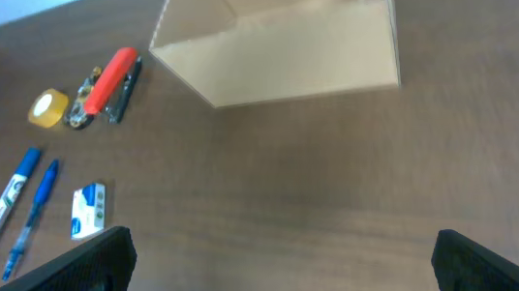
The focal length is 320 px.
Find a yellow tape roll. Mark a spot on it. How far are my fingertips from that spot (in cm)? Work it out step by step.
Where the fingertips would meet: pixel (284, 242), depth ≈ 9.5 cm
Yellow tape roll: pixel (47, 109), depth ≈ 44.7 cm
Forward = object depth - fingertip depth = 44.7 - 9.5 = 35.2 cm
Right of the fingertips ≈ -34.0 cm
Down from the fingertips ≈ -6.0 cm
Distance = √(forward² + right² + down²) = √(35.2² + (-34.0)² + (-6.0)²) = 49.3 cm
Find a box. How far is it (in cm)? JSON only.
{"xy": [275, 31], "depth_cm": 23.2}
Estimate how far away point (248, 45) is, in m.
0.250
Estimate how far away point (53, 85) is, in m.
0.505
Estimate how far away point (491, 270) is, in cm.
6.9
